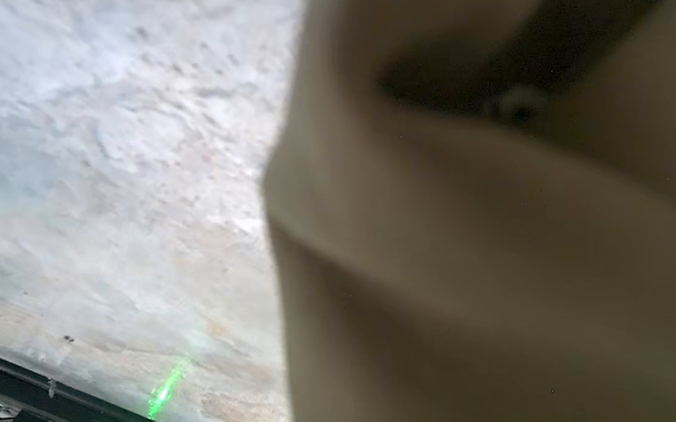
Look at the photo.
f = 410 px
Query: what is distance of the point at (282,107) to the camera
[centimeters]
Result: 6.7 centimeters.
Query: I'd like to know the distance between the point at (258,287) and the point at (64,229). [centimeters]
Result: 6.0 centimeters.
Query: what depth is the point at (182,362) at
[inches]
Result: 7.2 inches.
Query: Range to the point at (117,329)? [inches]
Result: 7.3 inches.
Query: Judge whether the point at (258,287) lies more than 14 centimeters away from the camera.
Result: No.
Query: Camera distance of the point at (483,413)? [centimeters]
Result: 4.7 centimeters.
